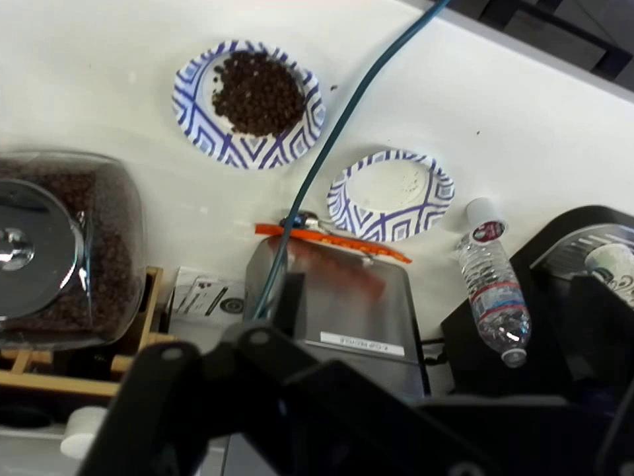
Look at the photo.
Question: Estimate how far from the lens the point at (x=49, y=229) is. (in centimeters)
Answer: The point at (x=49, y=229) appears at a camera distance of 48.9 centimeters.

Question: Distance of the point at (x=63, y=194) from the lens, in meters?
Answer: From the lens, the point at (x=63, y=194) is about 0.498 meters away.

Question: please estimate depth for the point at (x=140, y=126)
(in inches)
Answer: Seen from the camera, the point at (x=140, y=126) lies at a depth of 20.9 inches.

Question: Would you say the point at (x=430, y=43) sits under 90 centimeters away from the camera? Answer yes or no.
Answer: yes

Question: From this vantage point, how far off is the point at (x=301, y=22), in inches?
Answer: Along the camera's viewing axis, the point at (x=301, y=22) is 17.5 inches out.

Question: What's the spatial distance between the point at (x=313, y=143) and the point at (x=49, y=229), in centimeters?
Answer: The direct distance between the point at (x=313, y=143) and the point at (x=49, y=229) works out to 27.6 centimeters.

